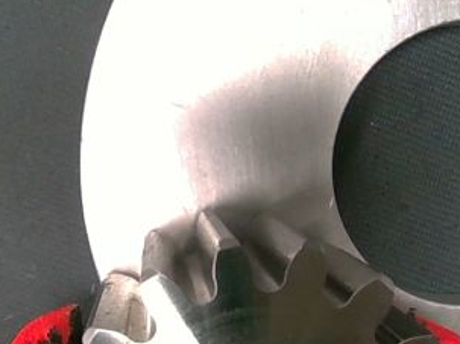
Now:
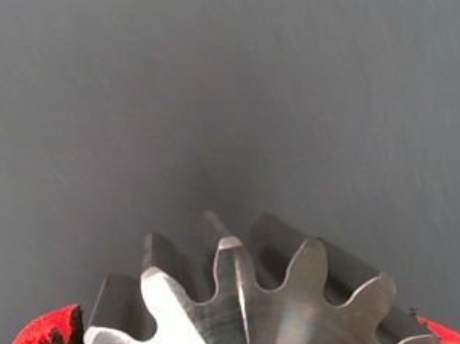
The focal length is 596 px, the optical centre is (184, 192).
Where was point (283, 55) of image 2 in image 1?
out of view
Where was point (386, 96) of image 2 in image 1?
out of view
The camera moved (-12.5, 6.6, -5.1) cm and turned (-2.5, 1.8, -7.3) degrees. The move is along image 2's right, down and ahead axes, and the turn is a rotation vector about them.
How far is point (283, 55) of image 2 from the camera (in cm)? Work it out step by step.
Same point in image 1: out of view, so can't triangulate
Depth: about 16.6 cm
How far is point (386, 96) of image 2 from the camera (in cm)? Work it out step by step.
Same point in image 1: out of view, so can't triangulate
Depth: about 16.9 cm
